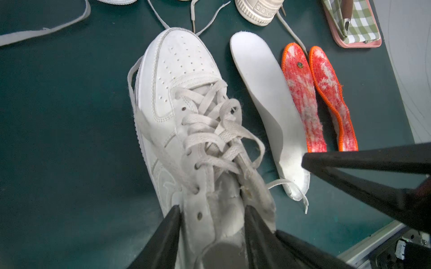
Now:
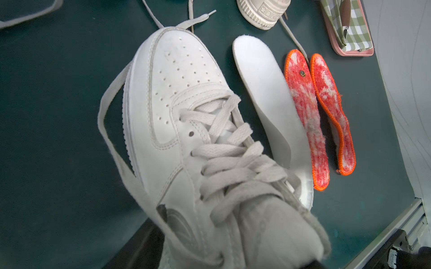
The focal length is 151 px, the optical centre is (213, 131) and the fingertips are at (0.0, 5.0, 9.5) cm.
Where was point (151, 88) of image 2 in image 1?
[156, 74]
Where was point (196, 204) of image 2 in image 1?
[183, 158]
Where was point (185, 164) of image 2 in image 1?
[177, 131]
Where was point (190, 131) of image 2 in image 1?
[182, 107]
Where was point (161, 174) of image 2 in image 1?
[159, 140]
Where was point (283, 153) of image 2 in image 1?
[277, 137]
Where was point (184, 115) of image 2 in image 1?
[179, 92]
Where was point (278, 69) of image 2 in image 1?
[275, 61]
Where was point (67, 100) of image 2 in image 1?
[94, 87]
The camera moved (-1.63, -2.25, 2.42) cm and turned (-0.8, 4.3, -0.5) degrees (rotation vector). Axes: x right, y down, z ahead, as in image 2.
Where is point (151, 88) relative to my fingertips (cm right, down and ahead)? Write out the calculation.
Same point in image 1: (156, 74)
Lens distortion: small, but non-square pixels can throw off triangulation
Depth by eye ≈ 11.7 cm
Right of the camera ≈ -4.8 cm
Down from the camera ≈ -3.1 cm
From the fingertips = (right, down, depth) - fingertips = (-4.8, -3.1, 11.7) - (0.0, 5.0, 9.5) = (-4.8, -8.1, 2.2) cm
Between the fingers? no
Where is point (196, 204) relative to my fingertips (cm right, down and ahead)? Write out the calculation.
Same point in image 1: (183, 158)
Lens distortion: small
Without the rotation = (183, 158) rotated by (0.8, -4.3, 0.5) degrees = (171, 156)
Shift in y = 156 - 204 = -48 px
Pixels from centre = 156 - 131 = 25 px
Depth = (focal length * move down - pixels from centre * move ahead) / shift = (151 * (-2.25) - 25 * 2.42) / (-48) = (-339.75 - 60.5) / (-48) = -400.25 / (-48) = 8.3 cm
Right of the camera ≈ -0.9 cm
Down from the camera ≈ 3.8 cm
From the fingertips = (right, down, depth) - fingertips = (-0.9, 3.8, 8.3) - (0.0, 5.0, 9.5) = (-0.9, -1.2, -1.2) cm
Between the fingers? maybe
